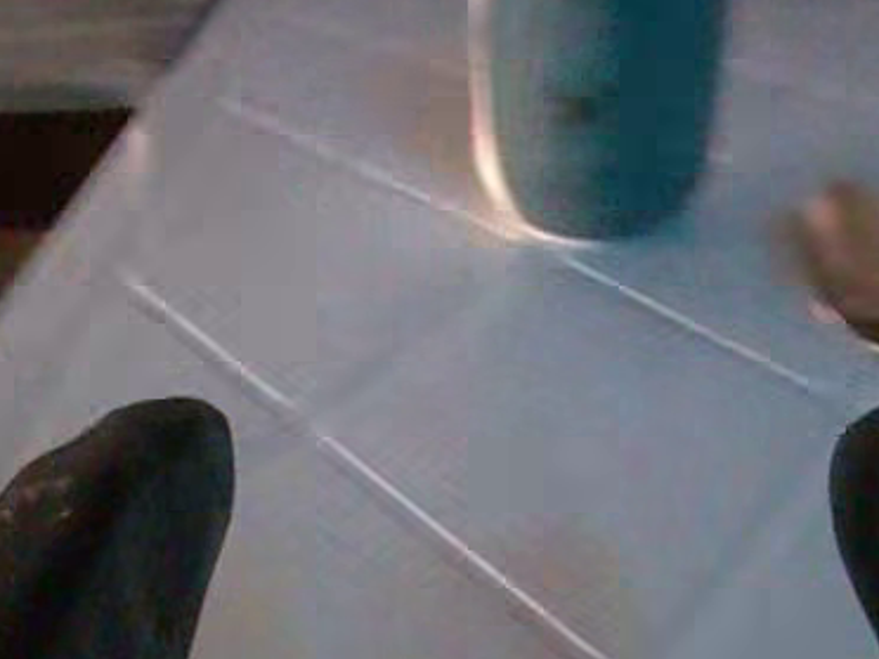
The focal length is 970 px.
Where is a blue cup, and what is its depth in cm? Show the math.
Pixel: (627, 149)
Endpoints: (486, 61), (717, 73)
Span in pixels = sqrt((717 - 486)**2 + (73 - 61)**2) = 231 px
Actual span ~ 6.9 cm
Depth = focal length * actual span / span in pixels = 970 * 6.9 / 231 = 29.0 cm
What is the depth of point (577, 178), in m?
0.290
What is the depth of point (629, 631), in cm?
19.9
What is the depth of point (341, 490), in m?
0.238
